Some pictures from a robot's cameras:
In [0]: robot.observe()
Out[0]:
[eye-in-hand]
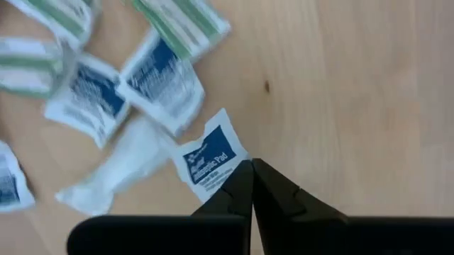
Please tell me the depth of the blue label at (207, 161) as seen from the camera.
It's about 147 mm away.
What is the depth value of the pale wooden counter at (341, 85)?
That's 130 mm.
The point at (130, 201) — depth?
I'd say 163 mm.
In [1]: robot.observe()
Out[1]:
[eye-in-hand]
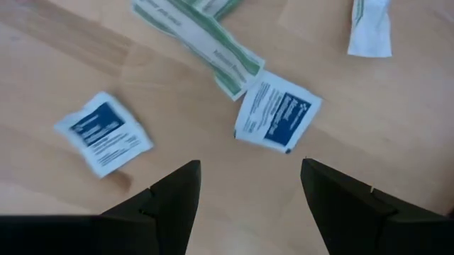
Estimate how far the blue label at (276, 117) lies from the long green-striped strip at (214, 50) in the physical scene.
Just about 61 mm.
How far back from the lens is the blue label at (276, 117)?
Roughly 158 mm from the viewpoint.
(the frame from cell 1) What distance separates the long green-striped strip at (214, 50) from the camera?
Around 136 mm.
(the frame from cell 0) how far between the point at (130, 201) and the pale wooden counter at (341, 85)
I get 158 mm.
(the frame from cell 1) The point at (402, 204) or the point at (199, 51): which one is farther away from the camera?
It would be the point at (199, 51).
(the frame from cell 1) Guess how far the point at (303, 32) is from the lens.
About 142 mm from the camera.
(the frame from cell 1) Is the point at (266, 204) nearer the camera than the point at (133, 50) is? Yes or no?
No
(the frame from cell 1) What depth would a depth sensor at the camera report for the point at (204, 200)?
I'd say 183 mm.
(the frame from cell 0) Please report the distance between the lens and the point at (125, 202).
I'd say 164 mm.
